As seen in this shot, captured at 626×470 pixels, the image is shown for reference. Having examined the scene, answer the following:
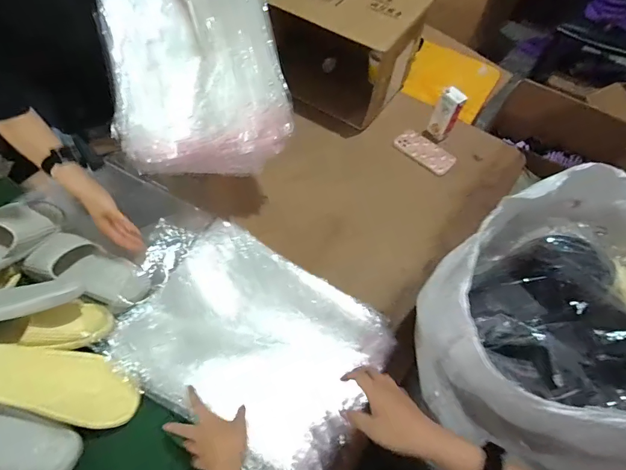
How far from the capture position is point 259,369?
0.650m

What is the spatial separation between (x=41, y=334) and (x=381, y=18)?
3.064 ft

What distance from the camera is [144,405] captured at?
610 mm

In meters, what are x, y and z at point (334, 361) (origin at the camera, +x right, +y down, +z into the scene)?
(0.040, 0.230, 0.666)

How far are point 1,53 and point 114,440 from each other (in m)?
0.690

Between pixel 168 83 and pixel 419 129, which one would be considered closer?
pixel 168 83

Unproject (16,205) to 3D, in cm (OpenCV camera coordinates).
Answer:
(-58.3, -5.9, 72.2)

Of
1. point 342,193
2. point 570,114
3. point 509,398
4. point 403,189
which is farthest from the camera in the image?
point 570,114

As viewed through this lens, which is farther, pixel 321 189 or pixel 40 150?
pixel 321 189

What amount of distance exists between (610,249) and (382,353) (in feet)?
1.383

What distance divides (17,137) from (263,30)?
0.484m

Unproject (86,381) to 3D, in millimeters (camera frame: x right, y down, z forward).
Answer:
(-369, 238, 599)

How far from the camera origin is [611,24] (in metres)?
1.480

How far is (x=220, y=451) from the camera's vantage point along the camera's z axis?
0.494m

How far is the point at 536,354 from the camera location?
1.390 ft

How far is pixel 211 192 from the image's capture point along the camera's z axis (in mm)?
894

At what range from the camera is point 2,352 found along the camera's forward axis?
1.888ft

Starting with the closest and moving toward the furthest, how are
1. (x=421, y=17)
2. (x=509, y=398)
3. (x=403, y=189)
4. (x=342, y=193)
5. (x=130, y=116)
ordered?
(x=509, y=398)
(x=130, y=116)
(x=421, y=17)
(x=403, y=189)
(x=342, y=193)

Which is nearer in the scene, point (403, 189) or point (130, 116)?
point (130, 116)

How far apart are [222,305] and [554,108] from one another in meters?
1.232

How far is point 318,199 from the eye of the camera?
1.092 m

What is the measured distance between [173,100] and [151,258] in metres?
0.312

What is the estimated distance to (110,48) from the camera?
655mm
